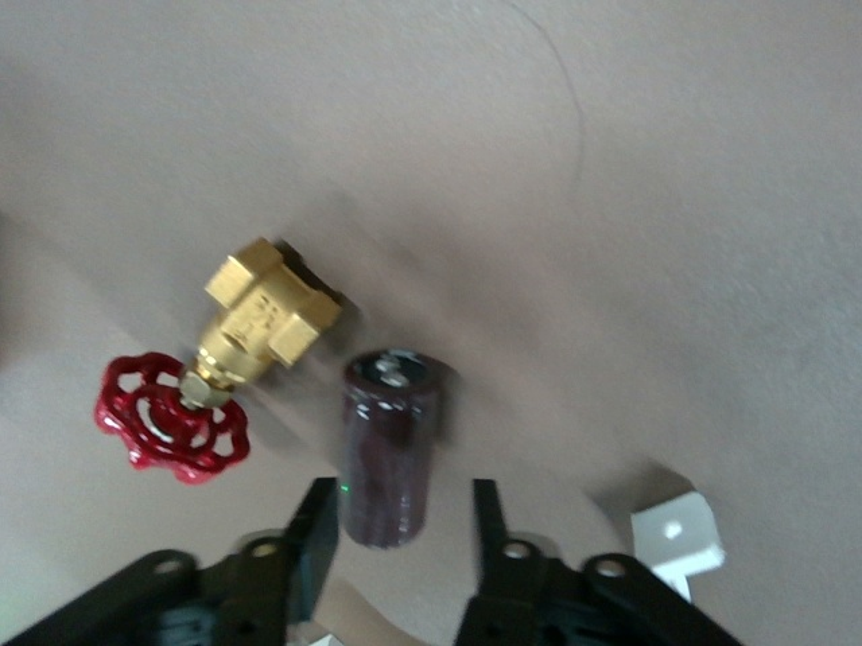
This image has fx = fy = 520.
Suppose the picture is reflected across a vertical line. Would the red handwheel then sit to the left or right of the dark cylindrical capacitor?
Right
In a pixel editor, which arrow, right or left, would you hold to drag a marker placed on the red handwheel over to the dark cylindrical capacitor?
Right
